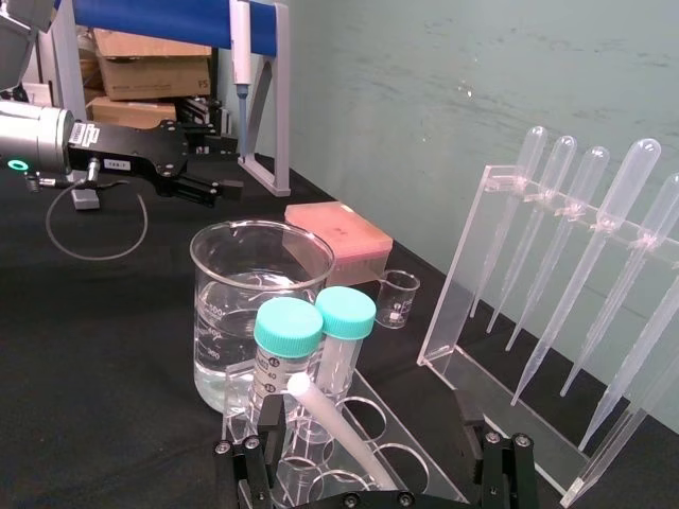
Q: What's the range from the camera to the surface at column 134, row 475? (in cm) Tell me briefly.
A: The surface at column 134, row 475 is at a depth of 25.0 cm.
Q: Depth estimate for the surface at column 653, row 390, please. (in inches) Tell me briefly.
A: Looking through the camera, the surface at column 653, row 390 is about 9.3 in away.
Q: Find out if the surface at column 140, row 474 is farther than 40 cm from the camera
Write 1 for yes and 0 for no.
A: 0
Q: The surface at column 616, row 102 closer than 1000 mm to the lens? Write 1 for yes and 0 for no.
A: 1
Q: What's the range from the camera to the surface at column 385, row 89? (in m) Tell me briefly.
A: Looking through the camera, the surface at column 385, row 89 is about 0.970 m away.
